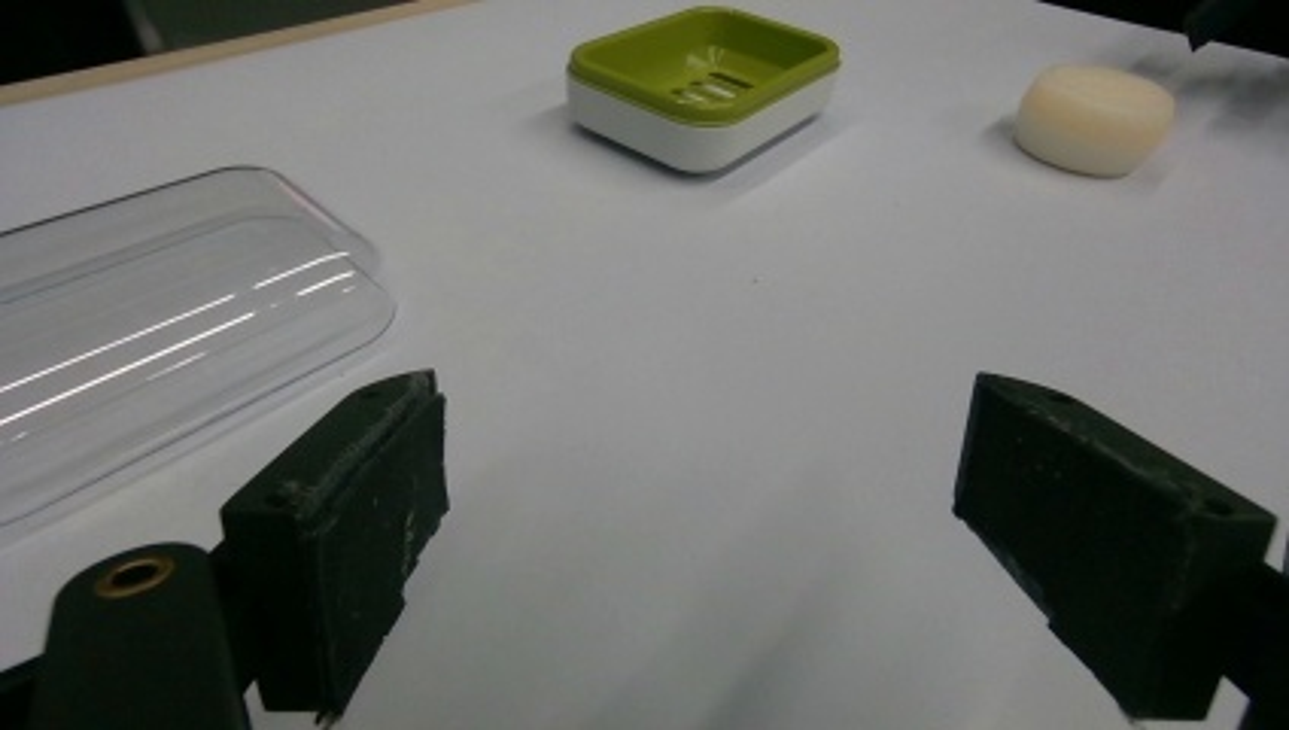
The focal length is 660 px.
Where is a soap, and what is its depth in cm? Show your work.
Pixel: (1092, 117)
Edge pixels: (1076, 172), (1111, 68)
Apparent size = sqrt((1111 - 1076)**2 + (172 - 68)**2) = 110 px
True size ~ 5.6 cm
Distance from the camera = focal length * true size / apparent size = 660 * 5.6 / 110 = 33.6 cm
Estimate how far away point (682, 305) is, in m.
0.245
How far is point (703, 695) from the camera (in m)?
0.150
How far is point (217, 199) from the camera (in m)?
0.262
